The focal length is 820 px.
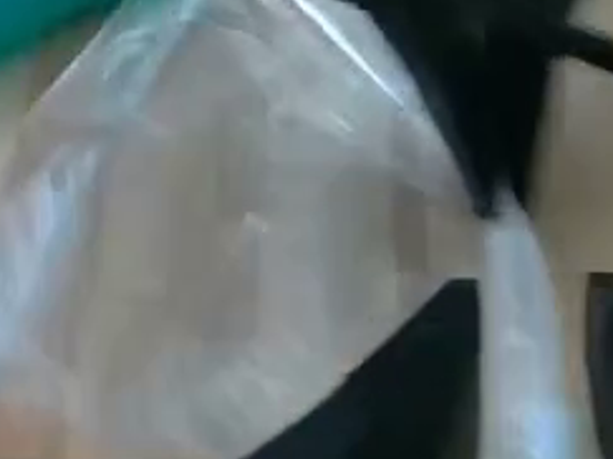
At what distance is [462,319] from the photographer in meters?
0.09

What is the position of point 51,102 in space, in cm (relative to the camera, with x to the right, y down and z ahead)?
(-7.8, -4.0, 26.8)

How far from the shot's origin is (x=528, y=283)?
0.704 ft

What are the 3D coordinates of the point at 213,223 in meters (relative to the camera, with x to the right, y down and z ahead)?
(-0.025, -0.002, 0.237)

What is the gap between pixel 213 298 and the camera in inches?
8.82

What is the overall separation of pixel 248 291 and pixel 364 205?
0.132 feet

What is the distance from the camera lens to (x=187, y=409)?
20.9cm

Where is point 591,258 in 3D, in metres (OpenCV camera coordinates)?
(0.078, 0.008, 0.216)

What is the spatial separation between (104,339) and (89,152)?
0.06 m

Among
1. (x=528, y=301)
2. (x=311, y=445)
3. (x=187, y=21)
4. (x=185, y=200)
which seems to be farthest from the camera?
(x=187, y=21)

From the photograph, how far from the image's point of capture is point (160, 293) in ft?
0.74

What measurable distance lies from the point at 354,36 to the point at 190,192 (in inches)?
3.02

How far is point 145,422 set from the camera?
0.684ft

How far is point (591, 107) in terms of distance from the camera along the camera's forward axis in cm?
24.4

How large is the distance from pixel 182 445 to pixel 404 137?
0.11 meters

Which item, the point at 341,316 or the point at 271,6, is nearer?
the point at 341,316

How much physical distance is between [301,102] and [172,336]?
3.27 inches

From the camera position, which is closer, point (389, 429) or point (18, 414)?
point (389, 429)

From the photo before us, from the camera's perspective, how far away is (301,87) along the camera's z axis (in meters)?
0.26

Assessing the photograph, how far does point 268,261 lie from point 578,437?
93 mm

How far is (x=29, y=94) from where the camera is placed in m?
0.27

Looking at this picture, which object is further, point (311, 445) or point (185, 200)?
point (185, 200)

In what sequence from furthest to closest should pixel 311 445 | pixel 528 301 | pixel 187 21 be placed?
pixel 187 21, pixel 528 301, pixel 311 445
